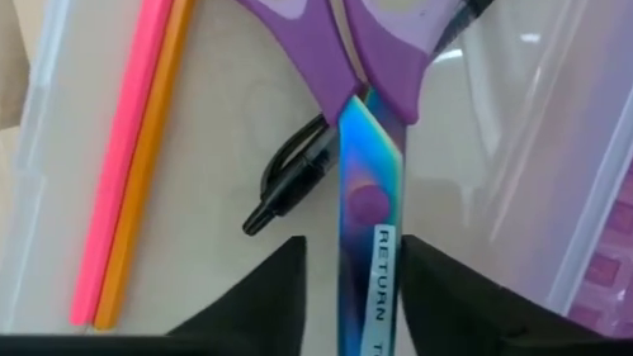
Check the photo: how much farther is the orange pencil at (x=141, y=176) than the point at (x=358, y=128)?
Approximately 1.2 inches.
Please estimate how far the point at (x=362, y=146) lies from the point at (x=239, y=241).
Approximately 2.2 inches.
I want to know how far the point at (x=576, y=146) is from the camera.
Approximately 4.5 inches.
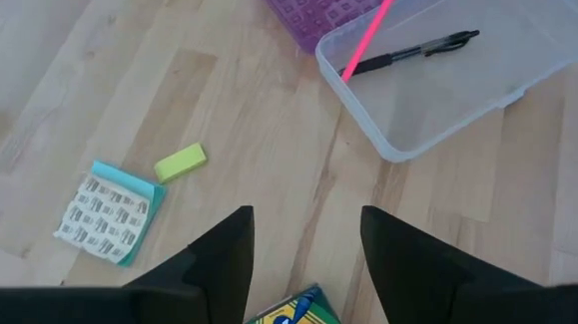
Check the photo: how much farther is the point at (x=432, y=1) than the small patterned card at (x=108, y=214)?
Approximately 2.0 inches.
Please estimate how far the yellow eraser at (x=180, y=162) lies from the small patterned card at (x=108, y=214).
Approximately 3.0 inches.
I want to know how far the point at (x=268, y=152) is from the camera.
Approximately 11.8 inches.
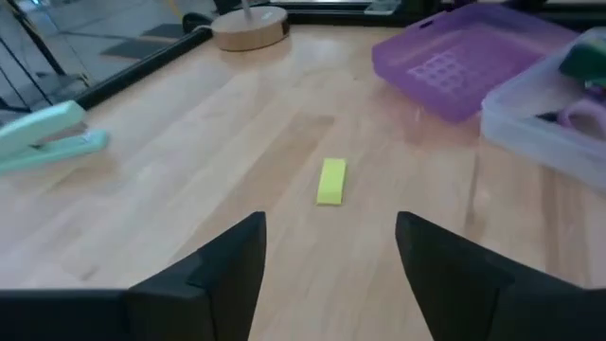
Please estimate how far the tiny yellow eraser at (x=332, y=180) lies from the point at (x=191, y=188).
Approximately 5.1 inches.
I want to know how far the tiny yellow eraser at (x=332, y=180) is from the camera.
Approximately 10.4 inches.
